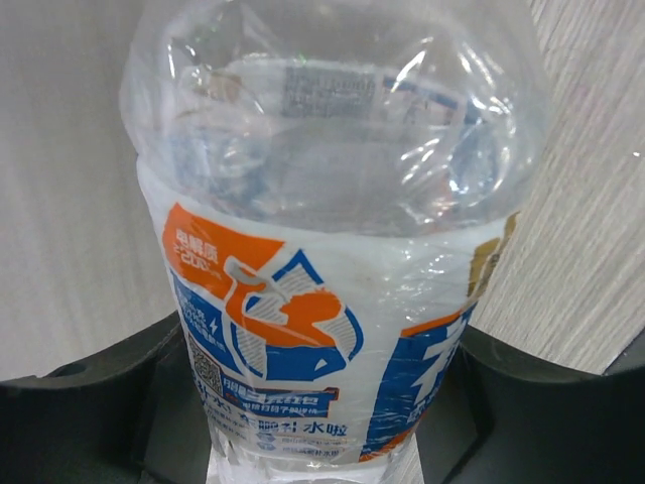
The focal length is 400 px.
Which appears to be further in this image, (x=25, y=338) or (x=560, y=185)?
(x=25, y=338)

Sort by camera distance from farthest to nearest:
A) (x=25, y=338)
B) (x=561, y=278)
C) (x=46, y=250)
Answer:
(x=25, y=338) → (x=46, y=250) → (x=561, y=278)

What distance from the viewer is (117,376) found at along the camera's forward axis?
65 mm

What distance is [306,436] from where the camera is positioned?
3.39 inches

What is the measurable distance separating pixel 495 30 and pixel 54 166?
194mm

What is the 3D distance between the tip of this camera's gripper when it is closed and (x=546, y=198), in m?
0.109

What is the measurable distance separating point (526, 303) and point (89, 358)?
0.640 feet

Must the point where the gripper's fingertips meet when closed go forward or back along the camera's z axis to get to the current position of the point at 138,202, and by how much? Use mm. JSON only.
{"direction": "forward", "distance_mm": 39}

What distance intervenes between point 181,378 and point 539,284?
0.174 m

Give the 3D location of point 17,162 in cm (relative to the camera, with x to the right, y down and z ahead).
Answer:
(-14.3, -3.8, 18.3)

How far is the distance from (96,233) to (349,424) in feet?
0.577

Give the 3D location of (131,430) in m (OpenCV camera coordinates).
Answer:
(-0.034, 0.033, 0.069)

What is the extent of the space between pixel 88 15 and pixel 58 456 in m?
0.155

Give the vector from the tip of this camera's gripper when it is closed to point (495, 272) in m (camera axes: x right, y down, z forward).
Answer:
(0.087, -0.004, 0.043)

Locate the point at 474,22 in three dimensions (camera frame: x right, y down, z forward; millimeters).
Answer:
(52, -76, 134)

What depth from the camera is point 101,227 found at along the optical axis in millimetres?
200

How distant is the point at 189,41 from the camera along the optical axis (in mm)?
139

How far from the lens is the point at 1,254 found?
21.7 cm

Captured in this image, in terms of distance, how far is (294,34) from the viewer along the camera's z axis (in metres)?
0.135

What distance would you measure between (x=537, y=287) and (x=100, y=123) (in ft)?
0.714

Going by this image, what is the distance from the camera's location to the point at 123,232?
200mm

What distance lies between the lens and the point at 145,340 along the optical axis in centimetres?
9.1

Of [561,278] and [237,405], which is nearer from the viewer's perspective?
[237,405]

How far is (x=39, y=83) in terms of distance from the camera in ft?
0.530

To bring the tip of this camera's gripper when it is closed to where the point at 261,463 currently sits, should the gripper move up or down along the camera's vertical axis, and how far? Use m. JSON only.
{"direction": "down", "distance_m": 0.034}

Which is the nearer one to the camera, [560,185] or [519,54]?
[519,54]

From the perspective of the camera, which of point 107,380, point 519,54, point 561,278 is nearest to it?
point 107,380
